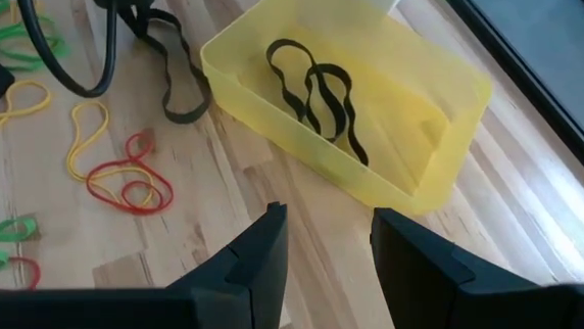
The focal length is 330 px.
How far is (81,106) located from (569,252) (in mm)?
533

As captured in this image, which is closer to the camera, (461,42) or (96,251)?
(96,251)

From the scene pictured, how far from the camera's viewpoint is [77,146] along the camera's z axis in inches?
12.30

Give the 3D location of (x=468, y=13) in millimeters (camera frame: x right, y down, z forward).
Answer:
(271, -232, 497)

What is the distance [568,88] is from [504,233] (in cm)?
206.9

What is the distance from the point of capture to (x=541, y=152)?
1.345 ft

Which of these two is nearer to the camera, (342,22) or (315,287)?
(315,287)

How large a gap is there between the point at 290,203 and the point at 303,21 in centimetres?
24.5

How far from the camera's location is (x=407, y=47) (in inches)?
15.28

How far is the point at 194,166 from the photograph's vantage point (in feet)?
1.060

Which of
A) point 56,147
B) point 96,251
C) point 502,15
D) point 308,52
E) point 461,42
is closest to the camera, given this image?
point 96,251

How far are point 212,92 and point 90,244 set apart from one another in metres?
0.175

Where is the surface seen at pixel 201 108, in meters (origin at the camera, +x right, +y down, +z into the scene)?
(-0.095, -0.059, 0.352)

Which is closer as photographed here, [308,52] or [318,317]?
[318,317]

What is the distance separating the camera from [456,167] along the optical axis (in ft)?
0.986

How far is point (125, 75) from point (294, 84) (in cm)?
18.3

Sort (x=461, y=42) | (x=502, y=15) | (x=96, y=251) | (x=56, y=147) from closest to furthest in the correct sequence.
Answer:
(x=96, y=251) → (x=56, y=147) → (x=461, y=42) → (x=502, y=15)

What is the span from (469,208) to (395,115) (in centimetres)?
13.2

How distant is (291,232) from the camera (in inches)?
12.25

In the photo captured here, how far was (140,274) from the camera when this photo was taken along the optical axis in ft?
0.900

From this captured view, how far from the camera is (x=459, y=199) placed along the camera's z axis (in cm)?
35.8

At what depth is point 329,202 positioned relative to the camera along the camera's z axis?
33.1 cm

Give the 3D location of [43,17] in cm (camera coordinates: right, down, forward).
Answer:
(-27.5, -16.2, 37.0)
